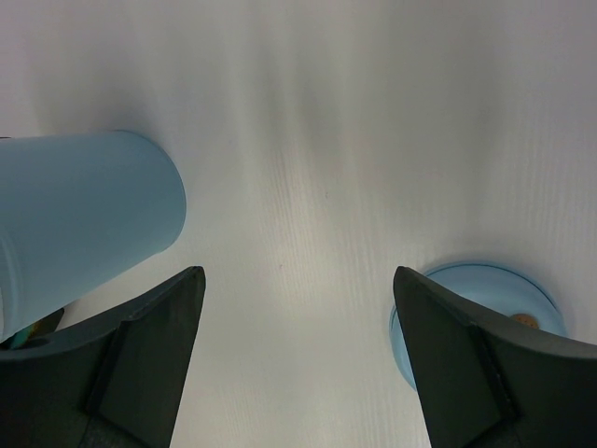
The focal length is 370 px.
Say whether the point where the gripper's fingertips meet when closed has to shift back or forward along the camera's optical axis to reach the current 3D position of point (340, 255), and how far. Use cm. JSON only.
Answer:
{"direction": "forward", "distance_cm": 11.3}

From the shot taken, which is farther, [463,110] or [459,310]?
[463,110]

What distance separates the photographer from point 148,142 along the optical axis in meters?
0.274

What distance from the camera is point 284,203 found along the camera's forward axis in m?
0.263

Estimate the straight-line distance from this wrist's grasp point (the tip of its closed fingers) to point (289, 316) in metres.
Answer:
0.151

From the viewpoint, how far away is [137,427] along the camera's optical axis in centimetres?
9.0

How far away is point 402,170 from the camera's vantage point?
23.2 cm

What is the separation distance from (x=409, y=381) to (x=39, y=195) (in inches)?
10.16

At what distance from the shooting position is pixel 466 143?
0.216 meters

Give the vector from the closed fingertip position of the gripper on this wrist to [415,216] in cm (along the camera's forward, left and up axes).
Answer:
(8.9, -7.6, 2.7)

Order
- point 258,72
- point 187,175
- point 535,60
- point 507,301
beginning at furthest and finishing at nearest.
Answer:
1. point 187,175
2. point 258,72
3. point 507,301
4. point 535,60

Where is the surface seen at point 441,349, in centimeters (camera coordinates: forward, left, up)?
(10.0, -3.8, -3.4)

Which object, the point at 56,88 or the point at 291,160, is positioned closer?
the point at 291,160

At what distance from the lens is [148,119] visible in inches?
10.78

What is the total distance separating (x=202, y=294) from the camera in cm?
14.9

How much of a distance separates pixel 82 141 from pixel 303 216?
0.150 meters

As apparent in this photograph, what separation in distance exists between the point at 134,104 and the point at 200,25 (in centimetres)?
7.8

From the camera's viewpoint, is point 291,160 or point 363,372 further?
point 363,372

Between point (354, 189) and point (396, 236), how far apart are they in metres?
0.043

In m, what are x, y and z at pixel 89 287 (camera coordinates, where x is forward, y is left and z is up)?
(0.217, 0.128, -0.036)

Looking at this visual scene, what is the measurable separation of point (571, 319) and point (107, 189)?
0.298m

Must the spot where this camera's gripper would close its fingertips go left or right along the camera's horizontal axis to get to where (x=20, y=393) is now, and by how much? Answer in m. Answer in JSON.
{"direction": "left", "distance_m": 0.040}

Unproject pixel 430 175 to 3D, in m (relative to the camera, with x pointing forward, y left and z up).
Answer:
(0.228, -0.080, 0.033)

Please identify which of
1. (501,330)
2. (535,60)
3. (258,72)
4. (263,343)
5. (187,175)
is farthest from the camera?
(263,343)

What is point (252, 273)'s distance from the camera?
28.9cm

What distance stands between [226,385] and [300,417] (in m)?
0.074

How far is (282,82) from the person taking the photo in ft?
0.778
